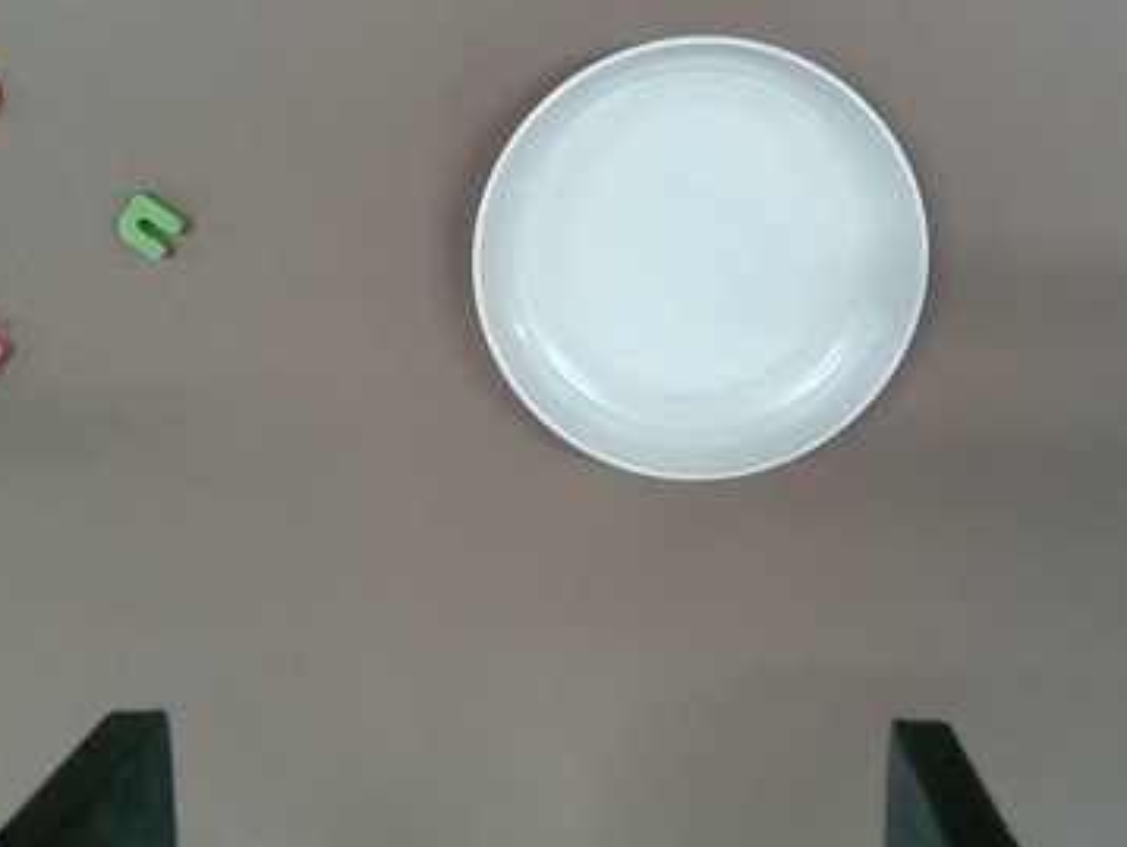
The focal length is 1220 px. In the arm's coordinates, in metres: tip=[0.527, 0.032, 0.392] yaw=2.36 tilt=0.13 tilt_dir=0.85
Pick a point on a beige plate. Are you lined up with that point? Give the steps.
Beige plate: pixel (697, 256)
Spot straight below the gripper: (581, 223)
Gap right in the image ~ 0.052 m
Gap up in the image ~ -0.016 m
Image right, in the arm's axes = (cos(yaw), sin(yaw)) = (cos(2.36), sin(2.36)) = (-0.710, 0.704)
Image up, in the arm's axes = (-sin(yaw), cos(yaw)) = (-0.704, -0.710)
Move = gap right * image right + gap up * image up = 0.052 * (-0.710, 0.704) + (-0.016) * (-0.704, -0.710) = (-0.026, 0.048) m
Target = tip + move = (0.527, 0.032) + (-0.026, 0.048) = (0.501, 0.080) m
Length of the move = sqrt((-0.026)**2 + 0.048**2) = 0.055 m
Lined up (within 0.02 m)? 0.055 >= 0.02, so no
